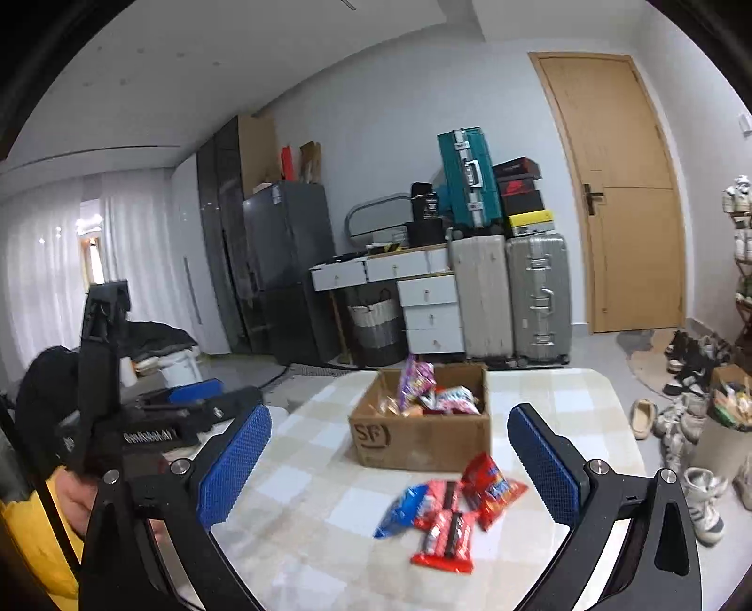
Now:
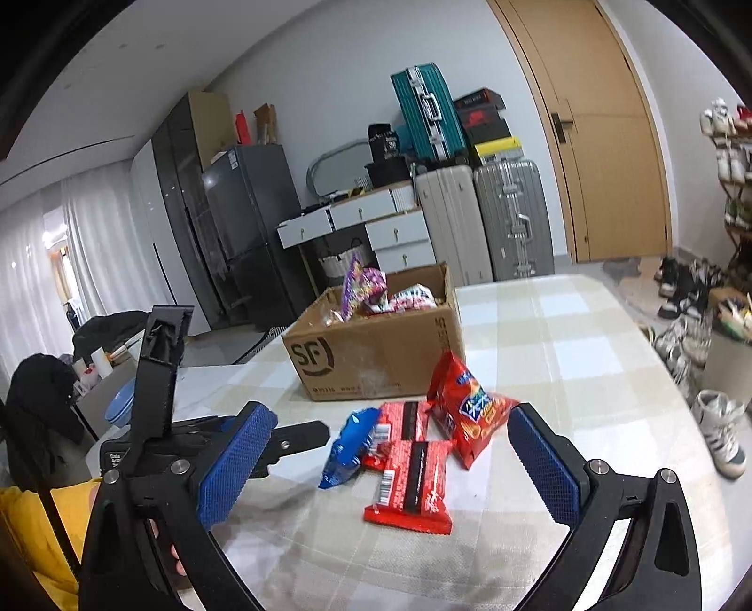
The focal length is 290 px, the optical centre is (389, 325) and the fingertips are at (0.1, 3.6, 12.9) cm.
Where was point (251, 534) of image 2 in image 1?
[318, 570]
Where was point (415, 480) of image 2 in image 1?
[452, 537]
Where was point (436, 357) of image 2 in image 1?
[471, 450]
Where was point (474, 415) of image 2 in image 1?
[495, 496]
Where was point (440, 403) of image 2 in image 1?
[471, 483]
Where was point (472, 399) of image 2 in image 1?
[495, 485]
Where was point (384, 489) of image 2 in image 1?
[430, 543]
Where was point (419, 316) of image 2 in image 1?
[464, 420]
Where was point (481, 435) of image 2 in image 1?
[499, 510]
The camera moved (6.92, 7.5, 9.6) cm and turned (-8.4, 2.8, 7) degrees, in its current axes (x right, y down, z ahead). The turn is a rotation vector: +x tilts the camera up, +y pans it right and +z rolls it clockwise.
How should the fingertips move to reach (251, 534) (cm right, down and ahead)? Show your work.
Same point in image 1: (318, 570)
Lens distortion: too large to triangulate
Depth by eye ≈ 21.0 cm
Right of the camera ≈ -13.9 cm
Down from the camera ≈ 21.1 cm
Offset = (right, down, depth) - fingertips = (-13.9, 21.1, 21.0) - (0.1, 3.6, 12.9) = (-14.0, 17.5, 8.1) cm
Between the fingers? no
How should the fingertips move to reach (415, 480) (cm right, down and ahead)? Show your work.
Same point in image 1: (452, 537)
Lens distortion: too large to triangulate
Depth by eye ≈ 21.7 cm
Right of the camera ≈ 2.2 cm
Down from the camera ≈ 13.0 cm
Offset = (right, down, depth) - fingertips = (2.2, 13.0, 21.7) - (0.1, 3.6, 12.9) = (2.1, 9.4, 8.8) cm
Between the fingers? no
